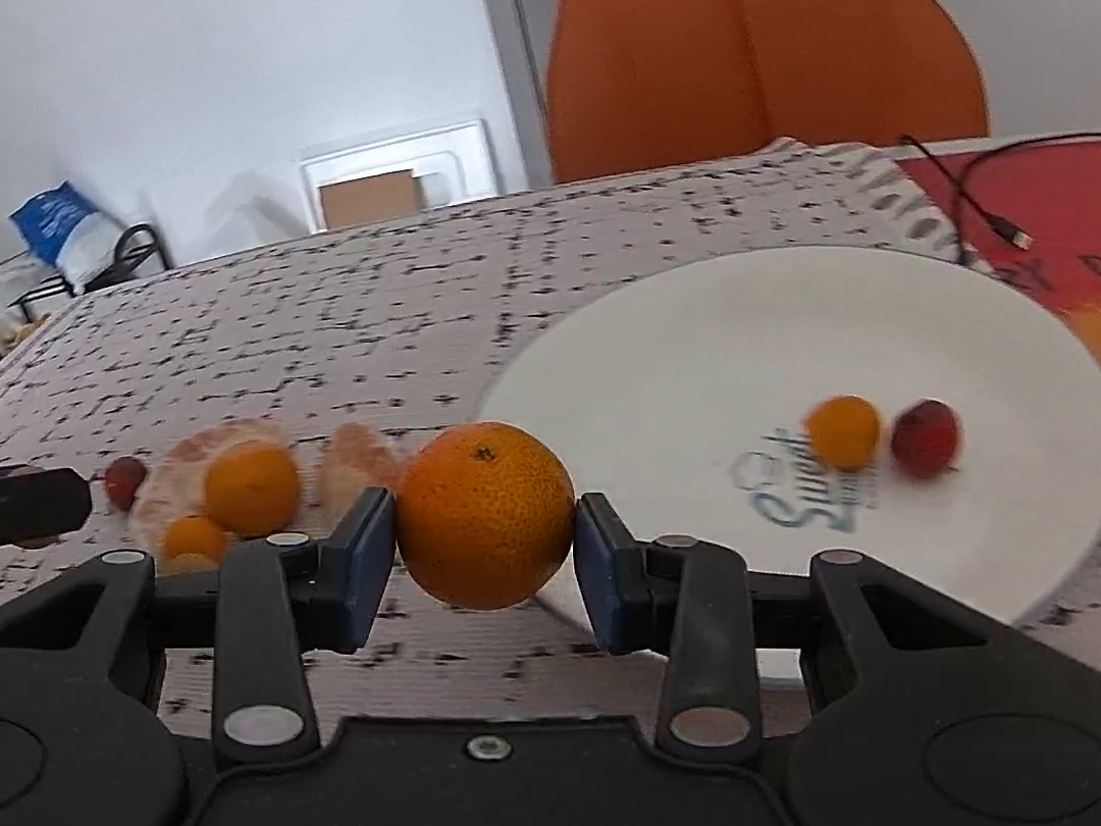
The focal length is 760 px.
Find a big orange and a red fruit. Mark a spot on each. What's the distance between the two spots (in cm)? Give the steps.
Big orange: pixel (486, 500), depth ≈ 12.5 cm
Red fruit: pixel (928, 431), depth ≈ 20.4 cm
Offset across the image ≈ 13.4 cm
Depth offset = 20.4 - 12.5 = 7.9 cm
Total distance = √(offset across the image² + depth offset²) = √(13.4² + 7.9²) = 15.6 cm
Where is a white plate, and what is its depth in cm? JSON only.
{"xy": [673, 394], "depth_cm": 27.7}
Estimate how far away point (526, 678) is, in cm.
19.5
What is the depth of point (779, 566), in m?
0.202
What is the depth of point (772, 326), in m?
0.286
